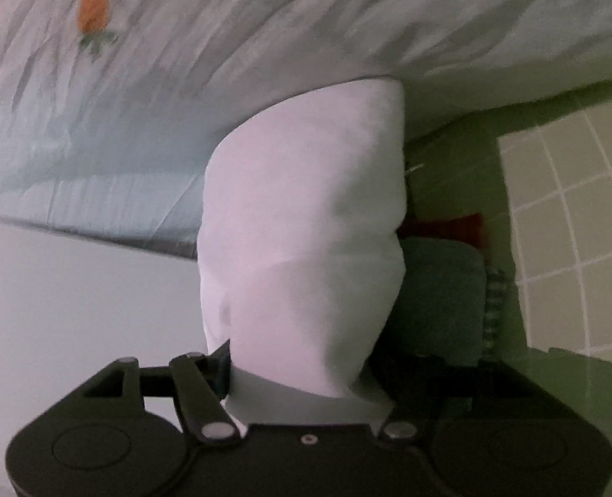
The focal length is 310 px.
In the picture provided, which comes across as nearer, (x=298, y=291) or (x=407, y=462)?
(x=407, y=462)

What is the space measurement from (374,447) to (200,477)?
0.107 feet

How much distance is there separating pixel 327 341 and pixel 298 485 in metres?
0.06

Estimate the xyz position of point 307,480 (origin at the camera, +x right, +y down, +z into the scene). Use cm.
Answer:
(0.0, 3.9, 4.1)

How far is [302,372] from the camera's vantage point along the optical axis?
93 millimetres

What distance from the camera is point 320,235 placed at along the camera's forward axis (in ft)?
0.34

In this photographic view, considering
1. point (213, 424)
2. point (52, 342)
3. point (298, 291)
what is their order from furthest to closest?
point (52, 342) > point (298, 291) > point (213, 424)

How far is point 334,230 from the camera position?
0.10m

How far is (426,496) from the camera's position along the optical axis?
3.5cm

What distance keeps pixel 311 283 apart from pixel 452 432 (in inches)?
2.45

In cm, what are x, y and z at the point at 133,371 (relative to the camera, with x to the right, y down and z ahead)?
(-5.2, 3.6, 7.7)

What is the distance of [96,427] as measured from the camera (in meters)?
0.05

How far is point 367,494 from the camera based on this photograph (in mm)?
37

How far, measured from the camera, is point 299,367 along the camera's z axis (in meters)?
0.09

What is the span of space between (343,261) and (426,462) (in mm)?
69

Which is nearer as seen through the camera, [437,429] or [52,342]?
[437,429]

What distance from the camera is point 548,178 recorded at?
132 millimetres

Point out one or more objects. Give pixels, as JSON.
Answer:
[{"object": "green checked bedsheet", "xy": [569, 225]}]
